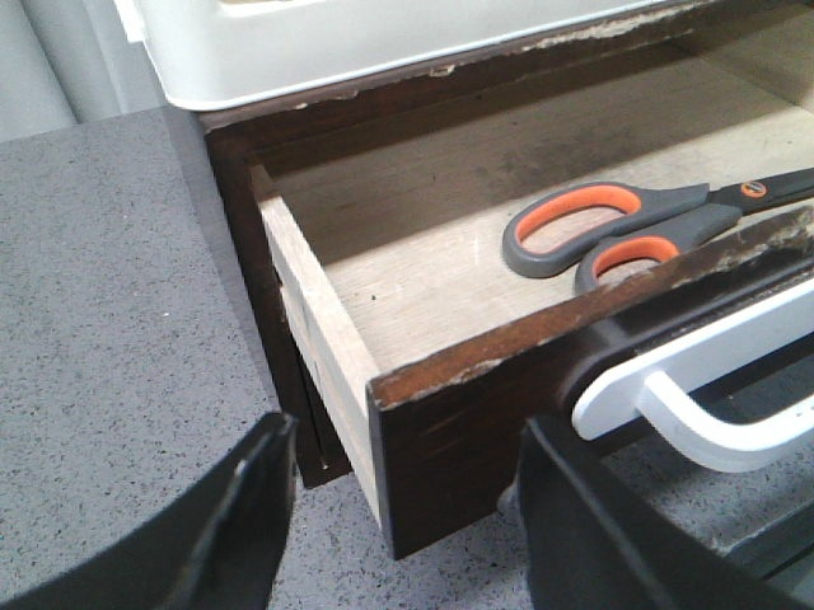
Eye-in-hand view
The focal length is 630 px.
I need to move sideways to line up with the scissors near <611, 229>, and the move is 9.3 cm to the right.
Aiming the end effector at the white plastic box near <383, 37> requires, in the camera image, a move up.
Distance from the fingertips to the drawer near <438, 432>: 3.5 cm.
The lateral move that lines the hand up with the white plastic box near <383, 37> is 0.6 cm to the left.
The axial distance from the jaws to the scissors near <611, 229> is 17.0 cm.
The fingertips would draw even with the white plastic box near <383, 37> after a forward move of 12.4 cm.
